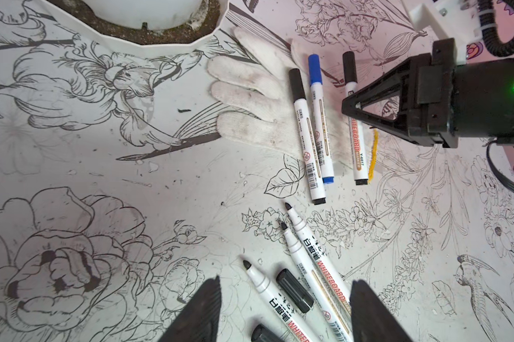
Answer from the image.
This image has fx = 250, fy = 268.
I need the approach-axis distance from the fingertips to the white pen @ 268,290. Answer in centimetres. Approx. 6.6 centimetres.
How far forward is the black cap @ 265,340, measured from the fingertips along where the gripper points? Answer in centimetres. Approx. 4.4 centimetres.
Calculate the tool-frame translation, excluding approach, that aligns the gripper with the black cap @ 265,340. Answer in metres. 0.016 metres left and 0.112 metres down.
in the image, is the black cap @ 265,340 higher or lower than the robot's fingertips Lower.
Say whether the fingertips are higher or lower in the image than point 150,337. Higher.
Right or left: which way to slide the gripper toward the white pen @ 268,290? Left.
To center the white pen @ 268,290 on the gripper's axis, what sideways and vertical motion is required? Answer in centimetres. 1.5 centimetres left and 9.1 centimetres down.
